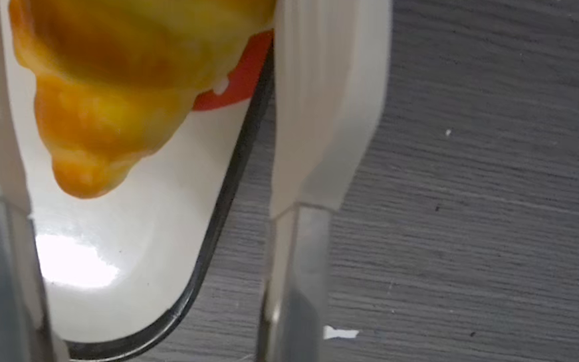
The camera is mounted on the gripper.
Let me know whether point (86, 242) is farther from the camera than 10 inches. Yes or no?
No.
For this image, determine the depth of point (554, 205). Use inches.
8.7
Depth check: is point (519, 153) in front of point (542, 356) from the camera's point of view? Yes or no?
Yes.
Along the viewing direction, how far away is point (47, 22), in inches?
4.0
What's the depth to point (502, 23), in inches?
7.5
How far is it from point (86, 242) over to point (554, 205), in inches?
7.6
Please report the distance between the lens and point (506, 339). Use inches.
9.3
